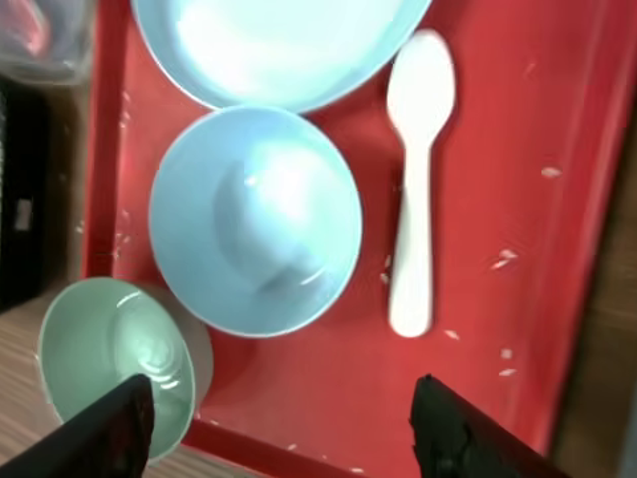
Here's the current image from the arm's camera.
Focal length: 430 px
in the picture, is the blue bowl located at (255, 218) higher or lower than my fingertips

higher

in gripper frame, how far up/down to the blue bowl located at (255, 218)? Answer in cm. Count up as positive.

-2.9

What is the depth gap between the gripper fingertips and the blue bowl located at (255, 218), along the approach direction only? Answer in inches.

7.0

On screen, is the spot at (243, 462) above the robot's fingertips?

no

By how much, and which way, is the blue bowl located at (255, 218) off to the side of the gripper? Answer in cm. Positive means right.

-1.8

